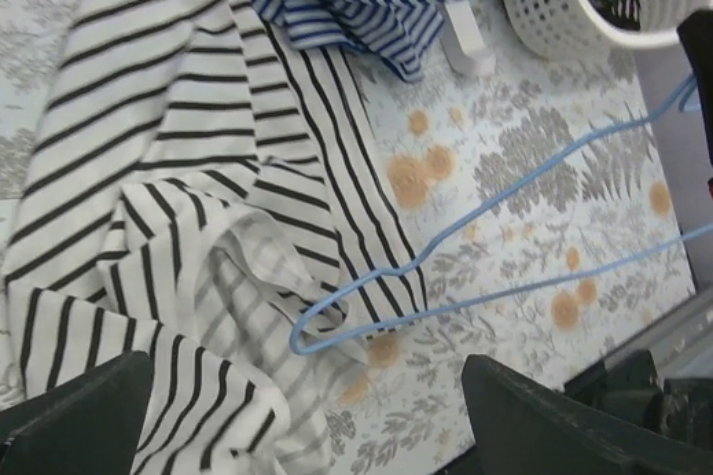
Q: Is the right half of the image free of the part of the black-and-white striped garment at pixel 204,197?
A: Yes.
Q: Could the gripper sweep through the whole left half of the photo and hit the part of the black-and-white striped garment at pixel 204,197?
A: Yes.
